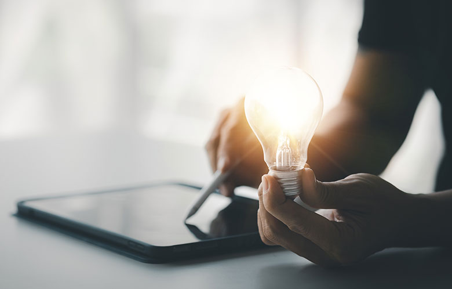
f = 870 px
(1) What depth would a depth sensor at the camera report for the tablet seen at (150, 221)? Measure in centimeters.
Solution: Roughly 75.4 centimetres from the viewpoint.
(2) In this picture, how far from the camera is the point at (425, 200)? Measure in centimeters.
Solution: About 69.6 centimetres from the camera.
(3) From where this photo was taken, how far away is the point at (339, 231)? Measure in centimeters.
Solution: Somewhere near 63.7 centimetres.
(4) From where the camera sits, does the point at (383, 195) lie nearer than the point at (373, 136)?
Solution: Yes
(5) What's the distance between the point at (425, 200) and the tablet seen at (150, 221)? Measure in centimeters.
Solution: approx 23.4 centimetres
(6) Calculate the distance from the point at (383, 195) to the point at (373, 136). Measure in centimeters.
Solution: Roughly 29.8 centimetres in a straight line.
